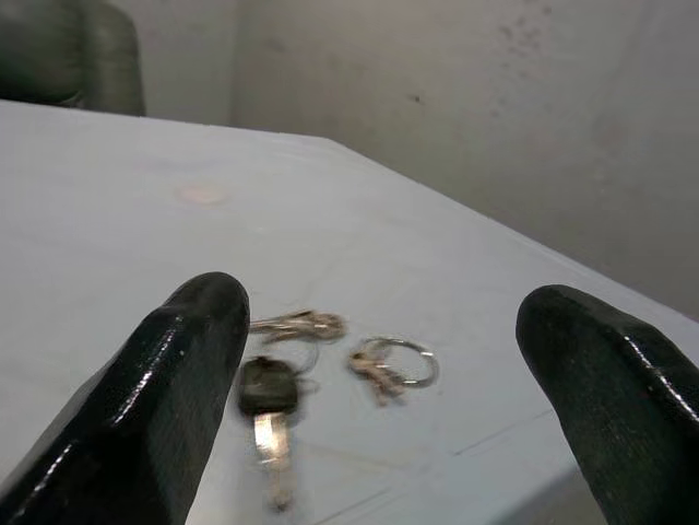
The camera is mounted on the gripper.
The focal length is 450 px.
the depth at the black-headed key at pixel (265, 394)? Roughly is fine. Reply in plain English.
Measured from the camera, the black-headed key at pixel (265, 394) is 23cm away.
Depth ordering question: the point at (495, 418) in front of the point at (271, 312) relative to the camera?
Yep.
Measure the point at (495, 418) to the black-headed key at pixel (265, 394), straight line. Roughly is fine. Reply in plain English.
A string stretched from the point at (495, 418) to the black-headed key at pixel (265, 394) would measure 14cm.
